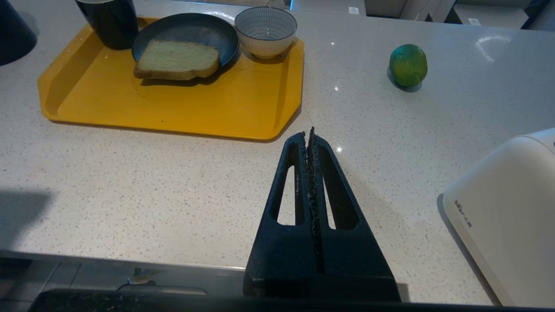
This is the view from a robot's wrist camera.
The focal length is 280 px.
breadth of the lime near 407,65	6.1 cm.
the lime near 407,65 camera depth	48.1 cm.
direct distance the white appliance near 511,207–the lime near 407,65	29.6 cm.
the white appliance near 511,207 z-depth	27.4 cm.
